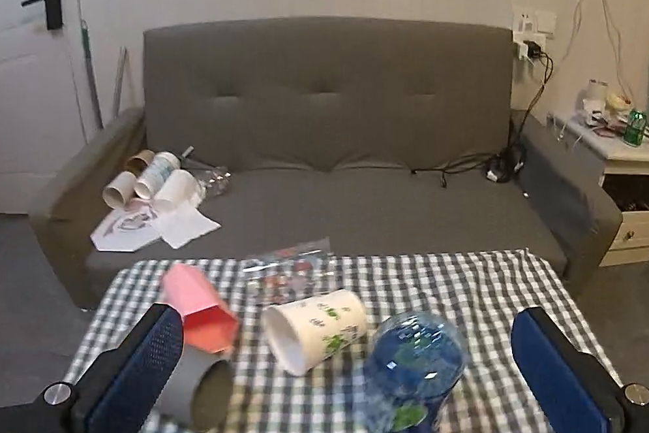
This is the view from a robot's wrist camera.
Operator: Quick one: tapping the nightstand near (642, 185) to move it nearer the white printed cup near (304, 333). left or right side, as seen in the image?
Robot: right
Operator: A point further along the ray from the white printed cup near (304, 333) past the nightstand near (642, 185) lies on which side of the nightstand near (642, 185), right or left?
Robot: right
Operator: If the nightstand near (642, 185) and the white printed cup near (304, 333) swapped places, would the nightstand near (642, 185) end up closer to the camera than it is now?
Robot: yes
